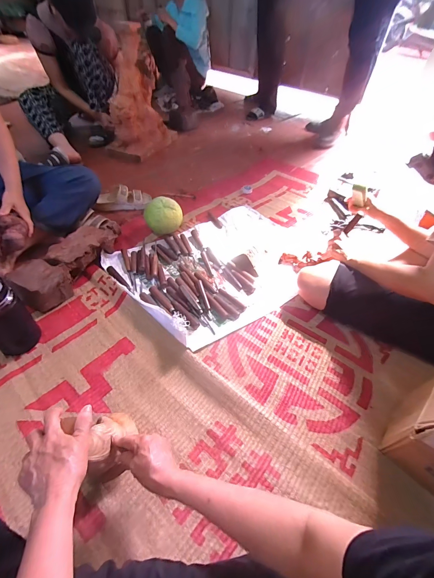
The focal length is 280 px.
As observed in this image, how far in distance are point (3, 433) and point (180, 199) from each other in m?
0.991

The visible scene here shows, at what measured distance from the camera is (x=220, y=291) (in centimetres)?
87.4

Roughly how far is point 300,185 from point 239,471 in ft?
4.056

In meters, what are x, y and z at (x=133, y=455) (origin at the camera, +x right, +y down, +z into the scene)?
(-0.132, 0.264, 0.444)

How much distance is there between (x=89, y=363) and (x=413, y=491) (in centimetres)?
76.2

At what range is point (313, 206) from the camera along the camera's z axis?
125.1 centimetres

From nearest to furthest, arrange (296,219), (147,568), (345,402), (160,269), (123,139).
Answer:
(147,568), (345,402), (160,269), (296,219), (123,139)

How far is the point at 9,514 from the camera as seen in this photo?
491 mm

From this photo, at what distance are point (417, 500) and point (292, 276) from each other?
2.016 feet

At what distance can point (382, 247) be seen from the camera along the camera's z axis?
1154mm

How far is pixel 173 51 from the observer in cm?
195.4

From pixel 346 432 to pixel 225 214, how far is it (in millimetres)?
854

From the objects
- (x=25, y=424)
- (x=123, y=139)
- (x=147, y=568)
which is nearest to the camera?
(x=147, y=568)

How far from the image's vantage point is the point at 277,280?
3.021 ft

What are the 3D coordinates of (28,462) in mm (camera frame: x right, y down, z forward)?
(-257, 237, 381)

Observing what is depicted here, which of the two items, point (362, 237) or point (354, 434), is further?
point (362, 237)

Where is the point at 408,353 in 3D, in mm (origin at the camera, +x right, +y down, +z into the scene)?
(500, 169, 732)

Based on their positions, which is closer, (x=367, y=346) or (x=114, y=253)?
(x=367, y=346)

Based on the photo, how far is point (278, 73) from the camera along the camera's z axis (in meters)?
2.023

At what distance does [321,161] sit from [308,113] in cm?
85.6

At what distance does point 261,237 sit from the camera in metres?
1.068

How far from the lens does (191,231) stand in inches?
42.02

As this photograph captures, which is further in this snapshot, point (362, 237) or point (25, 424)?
point (362, 237)
